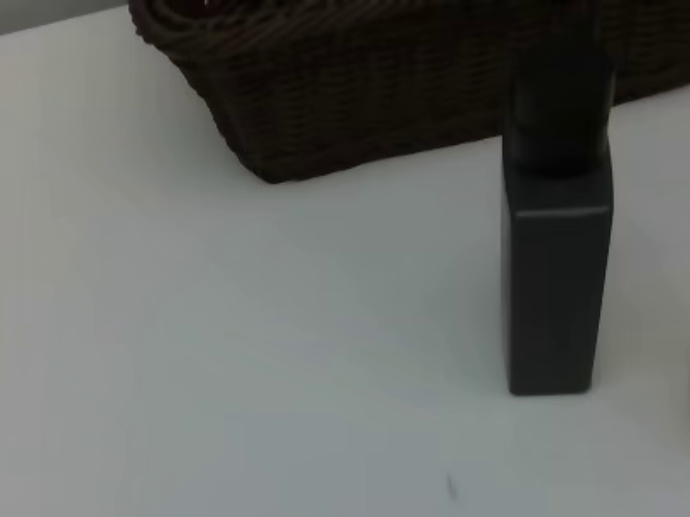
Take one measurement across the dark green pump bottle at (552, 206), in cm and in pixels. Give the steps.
Physical span ≈ 3.4 cm
Opposite edges: (506, 206), (613, 206)
Span in pixels = 613 − 506 = 107 px
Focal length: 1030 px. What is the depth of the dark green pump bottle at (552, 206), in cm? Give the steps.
Distance = focal length × physical span ÷ span in pixels = 1030 × 3.4 ÷ 107 = 32.7 cm
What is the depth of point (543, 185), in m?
0.35
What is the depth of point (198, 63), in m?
0.43
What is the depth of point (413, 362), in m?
0.44
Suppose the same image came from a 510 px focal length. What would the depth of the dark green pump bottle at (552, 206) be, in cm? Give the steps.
Distance = focal length × physical span ÷ span in pixels = 510 × 3.4 ÷ 107 = 16.2 cm
